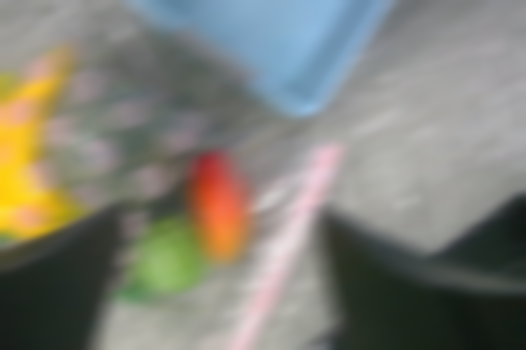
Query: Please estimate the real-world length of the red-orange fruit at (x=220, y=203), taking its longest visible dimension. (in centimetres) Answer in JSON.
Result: {"estimate_cm": 10.7}
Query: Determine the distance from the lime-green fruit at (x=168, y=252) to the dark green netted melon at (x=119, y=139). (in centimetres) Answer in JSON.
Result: {"estimate_cm": 10.5}
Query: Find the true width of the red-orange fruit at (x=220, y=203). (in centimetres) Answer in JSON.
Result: {"estimate_cm": 4.9}
